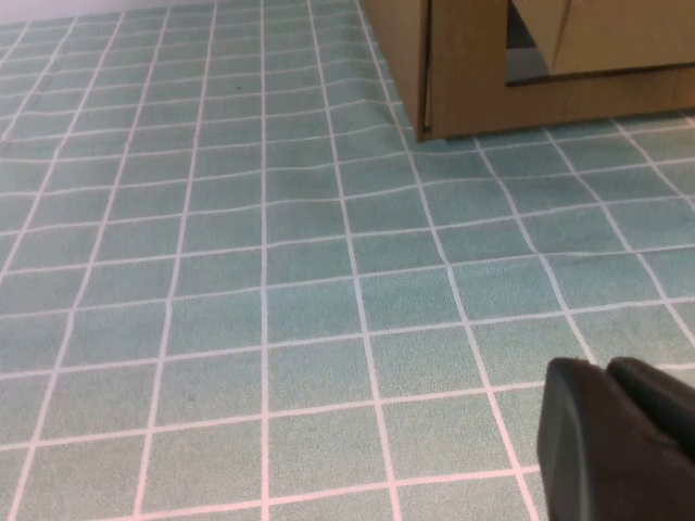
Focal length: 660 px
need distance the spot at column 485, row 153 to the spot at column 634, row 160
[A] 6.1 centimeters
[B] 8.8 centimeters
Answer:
B
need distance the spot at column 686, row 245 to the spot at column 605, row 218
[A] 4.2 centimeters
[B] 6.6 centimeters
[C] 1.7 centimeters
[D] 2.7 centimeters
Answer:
A
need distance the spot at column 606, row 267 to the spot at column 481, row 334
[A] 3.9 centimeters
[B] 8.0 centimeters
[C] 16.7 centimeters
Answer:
B
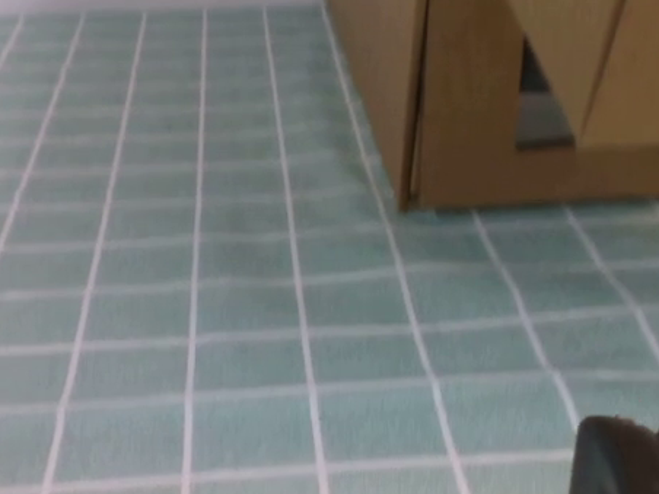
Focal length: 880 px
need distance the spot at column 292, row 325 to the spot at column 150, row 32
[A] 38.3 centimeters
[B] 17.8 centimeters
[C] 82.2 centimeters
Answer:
A
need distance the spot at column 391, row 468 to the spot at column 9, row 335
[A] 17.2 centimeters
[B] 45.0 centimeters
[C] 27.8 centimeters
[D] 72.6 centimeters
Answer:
A
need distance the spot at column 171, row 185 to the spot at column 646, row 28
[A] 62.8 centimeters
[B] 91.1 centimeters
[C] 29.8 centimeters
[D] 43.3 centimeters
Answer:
C
